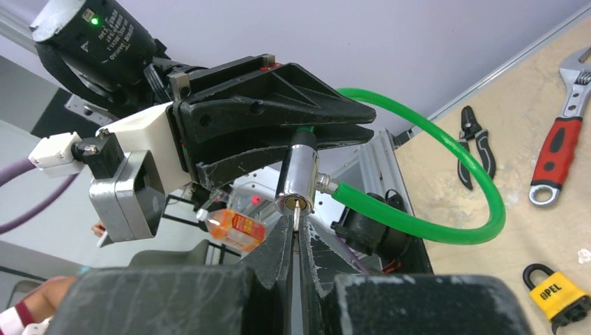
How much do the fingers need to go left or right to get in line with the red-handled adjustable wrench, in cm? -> Approximately 34.6 cm to the right.
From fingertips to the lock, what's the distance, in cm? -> It's 34.4 cm.
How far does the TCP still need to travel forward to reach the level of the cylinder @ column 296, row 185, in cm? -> I'd say 2.0 cm.
